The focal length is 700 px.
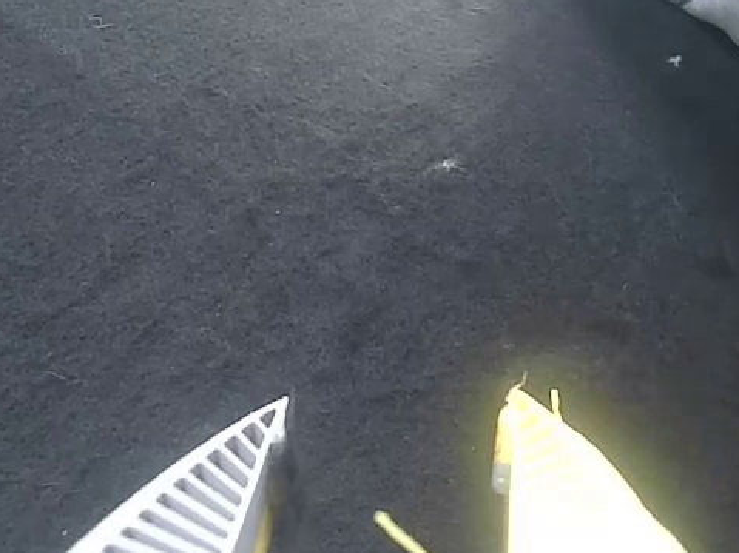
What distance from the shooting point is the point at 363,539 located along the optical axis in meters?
0.19

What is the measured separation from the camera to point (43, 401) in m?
0.20

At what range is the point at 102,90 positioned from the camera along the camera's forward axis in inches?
10.83

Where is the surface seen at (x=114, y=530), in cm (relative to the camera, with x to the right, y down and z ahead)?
(-3.3, 3.3, 9.2)

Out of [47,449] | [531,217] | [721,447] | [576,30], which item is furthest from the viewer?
[576,30]

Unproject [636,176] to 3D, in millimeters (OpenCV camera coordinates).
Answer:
(115, -43, 304)

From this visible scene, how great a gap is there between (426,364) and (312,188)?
0.270 feet

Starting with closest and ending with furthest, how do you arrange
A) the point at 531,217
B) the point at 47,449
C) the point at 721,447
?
the point at 47,449 < the point at 721,447 < the point at 531,217

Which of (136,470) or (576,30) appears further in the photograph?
(576,30)

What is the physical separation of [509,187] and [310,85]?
95 mm

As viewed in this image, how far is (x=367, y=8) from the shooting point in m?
0.34

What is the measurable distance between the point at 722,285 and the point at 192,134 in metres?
0.21

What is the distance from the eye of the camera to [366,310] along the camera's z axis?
0.772 ft

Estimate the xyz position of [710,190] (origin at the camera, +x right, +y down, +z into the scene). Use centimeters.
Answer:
(14.8, -3.8, 30.7)

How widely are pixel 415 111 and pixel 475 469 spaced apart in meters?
0.16

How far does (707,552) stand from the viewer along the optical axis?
0.21 metres

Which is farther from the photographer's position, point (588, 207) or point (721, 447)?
point (588, 207)

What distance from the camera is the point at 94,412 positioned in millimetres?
199

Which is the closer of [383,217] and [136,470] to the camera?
[136,470]

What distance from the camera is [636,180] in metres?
0.30

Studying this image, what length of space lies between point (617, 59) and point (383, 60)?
0.408ft

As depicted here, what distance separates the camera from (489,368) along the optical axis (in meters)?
0.23

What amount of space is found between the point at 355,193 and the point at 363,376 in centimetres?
7.8
